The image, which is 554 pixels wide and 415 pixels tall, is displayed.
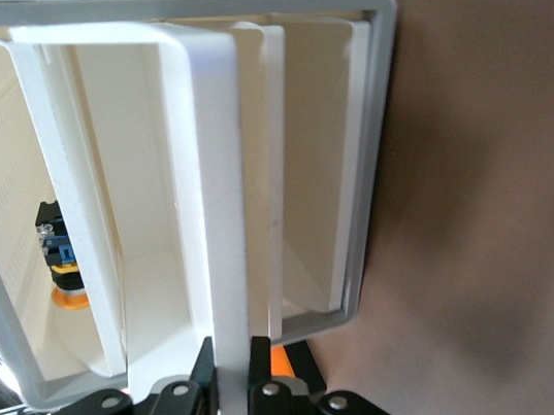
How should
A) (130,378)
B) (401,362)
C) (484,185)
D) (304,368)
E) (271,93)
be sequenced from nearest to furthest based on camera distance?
(484,185) < (271,93) < (130,378) < (401,362) < (304,368)

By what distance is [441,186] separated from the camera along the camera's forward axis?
260 mm

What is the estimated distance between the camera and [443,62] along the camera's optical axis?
24.5cm

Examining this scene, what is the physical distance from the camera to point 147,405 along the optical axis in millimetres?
114

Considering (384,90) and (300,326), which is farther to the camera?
(300,326)

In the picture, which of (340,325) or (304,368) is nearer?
(340,325)

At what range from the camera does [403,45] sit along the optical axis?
275 mm

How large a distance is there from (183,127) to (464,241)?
0.20 metres

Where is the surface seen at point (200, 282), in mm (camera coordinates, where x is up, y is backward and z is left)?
(-25, -133, 26)

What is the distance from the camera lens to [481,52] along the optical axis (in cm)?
22.0

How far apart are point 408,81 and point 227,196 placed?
20.6 cm

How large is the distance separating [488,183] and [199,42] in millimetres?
187

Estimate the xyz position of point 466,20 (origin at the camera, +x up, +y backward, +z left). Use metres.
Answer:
(0.103, -0.226, -0.104)

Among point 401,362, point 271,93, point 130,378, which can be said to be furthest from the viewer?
point 401,362

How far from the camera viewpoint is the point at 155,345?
32.8 centimetres

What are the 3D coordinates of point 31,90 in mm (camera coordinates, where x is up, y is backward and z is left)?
(62, -206, 129)

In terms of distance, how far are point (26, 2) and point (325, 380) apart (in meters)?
0.46

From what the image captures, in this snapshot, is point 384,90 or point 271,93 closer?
point 271,93

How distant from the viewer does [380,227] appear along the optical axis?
0.33m

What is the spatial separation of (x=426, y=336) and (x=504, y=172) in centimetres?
13.6

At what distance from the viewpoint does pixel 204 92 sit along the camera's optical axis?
0.345ft

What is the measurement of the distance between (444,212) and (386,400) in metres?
0.19

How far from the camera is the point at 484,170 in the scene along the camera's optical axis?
0.746 ft
